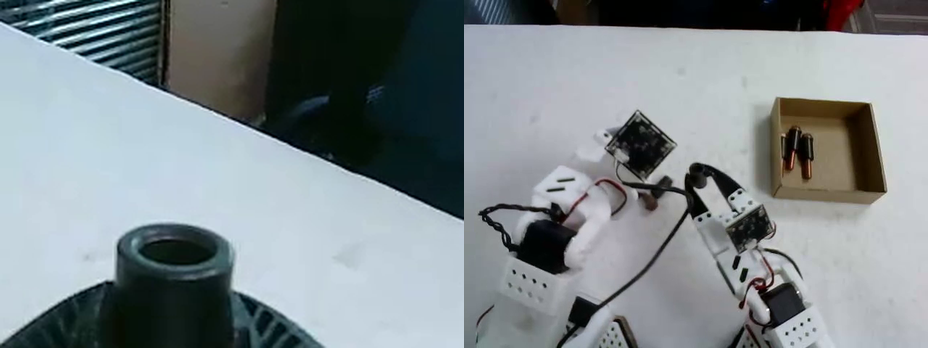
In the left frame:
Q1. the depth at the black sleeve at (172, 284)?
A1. 0.111 m

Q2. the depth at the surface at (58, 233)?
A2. 0.366 m

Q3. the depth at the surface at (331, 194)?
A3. 0.454 m

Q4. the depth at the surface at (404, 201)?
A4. 0.466 m

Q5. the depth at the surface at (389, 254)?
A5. 0.407 m

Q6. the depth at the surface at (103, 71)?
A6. 0.560 m

